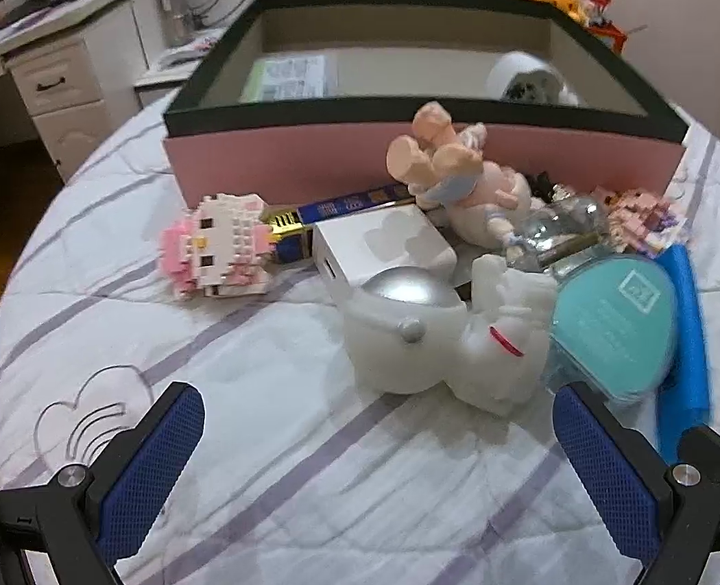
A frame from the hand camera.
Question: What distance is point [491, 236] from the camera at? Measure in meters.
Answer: Around 0.165 m

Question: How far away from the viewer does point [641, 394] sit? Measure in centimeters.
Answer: Around 12.0 cm

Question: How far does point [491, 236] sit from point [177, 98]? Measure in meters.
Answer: Around 0.167 m

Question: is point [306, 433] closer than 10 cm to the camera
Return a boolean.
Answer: False

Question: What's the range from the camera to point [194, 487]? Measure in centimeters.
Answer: Around 12.8 cm

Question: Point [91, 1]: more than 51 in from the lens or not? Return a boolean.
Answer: False

